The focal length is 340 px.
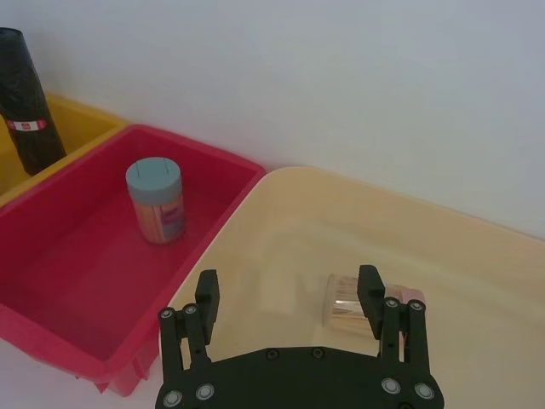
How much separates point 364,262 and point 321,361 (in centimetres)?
26.6

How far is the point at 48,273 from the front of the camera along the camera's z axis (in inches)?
12.29

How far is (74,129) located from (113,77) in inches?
3.70

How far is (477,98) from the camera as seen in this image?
0.848ft

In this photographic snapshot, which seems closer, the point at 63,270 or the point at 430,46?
the point at 430,46

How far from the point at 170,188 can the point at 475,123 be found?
0.27m

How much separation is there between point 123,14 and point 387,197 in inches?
12.66

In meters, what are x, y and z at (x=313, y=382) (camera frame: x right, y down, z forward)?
(0.012, 0.055, 0.104)

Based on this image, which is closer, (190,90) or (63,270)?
(63,270)

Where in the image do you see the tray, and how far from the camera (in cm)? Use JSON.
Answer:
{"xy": [478, 248], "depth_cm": 33.4}

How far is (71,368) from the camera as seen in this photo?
198 mm

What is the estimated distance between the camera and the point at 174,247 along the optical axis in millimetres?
349

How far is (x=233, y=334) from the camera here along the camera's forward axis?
295mm

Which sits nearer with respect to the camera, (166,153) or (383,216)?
(383,216)

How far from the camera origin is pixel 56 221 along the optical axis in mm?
324

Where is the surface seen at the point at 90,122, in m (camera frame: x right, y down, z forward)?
(-0.223, -0.100, 0.403)

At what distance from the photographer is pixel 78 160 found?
0.33 metres

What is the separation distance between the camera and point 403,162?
0.32 meters

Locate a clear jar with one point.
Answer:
(347,308)
